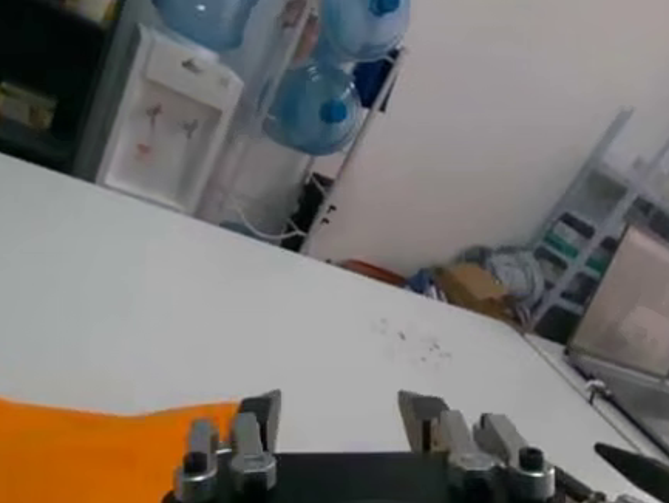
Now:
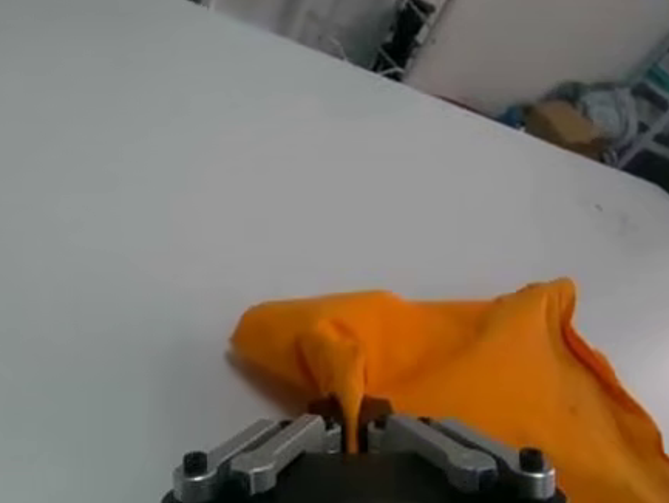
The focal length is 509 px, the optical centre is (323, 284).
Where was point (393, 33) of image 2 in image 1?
[299, 204]
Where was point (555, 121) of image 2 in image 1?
[465, 280]
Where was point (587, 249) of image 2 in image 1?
[354, 371]
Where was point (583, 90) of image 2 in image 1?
[488, 253]
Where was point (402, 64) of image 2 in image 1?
[305, 229]
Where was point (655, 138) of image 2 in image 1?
[563, 295]
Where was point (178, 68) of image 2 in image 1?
out of view
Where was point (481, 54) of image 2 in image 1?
[388, 223]
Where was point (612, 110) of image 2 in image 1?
[518, 270]
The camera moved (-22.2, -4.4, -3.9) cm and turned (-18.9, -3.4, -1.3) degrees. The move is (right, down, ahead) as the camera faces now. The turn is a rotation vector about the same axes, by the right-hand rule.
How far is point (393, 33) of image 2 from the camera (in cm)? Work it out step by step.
In image 1: (299, 204)
Lens distortion: small
Without the rotation = (299, 204) rotated by (18.9, 3.4, 1.3) degrees = (333, 15)
Shift in x = 333 - 393 = -60 px
Pixels from centre = 333 - 323 = 10 px
Depth = (focal length * move right - pixels from centre * move ahead) / shift = (509 * (-22.2) - 10 * (-3.9)) / (-60) = (-11299.8 - (-39)) / (-60) = -11260.8 / (-60) = 187.7 cm
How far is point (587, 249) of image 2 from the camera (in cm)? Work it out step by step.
In image 1: (354, 371)
Lens distortion: small
Without the rotation = (354, 371) rotated by (18.9, 3.4, 1.3) degrees = (385, 203)
Shift in x = 385 - 587 = -202 px
Pixels from centre = 385 - 323 = 62 px
Depth = (focal length * move right - pixels from centre * move ahead) / shift = (509 * (-22.2) - 62 * (-3.9)) / (-202) = (-11299.8 - (-241.8)) / (-202) = -11058 / (-202) = 54.7 cm
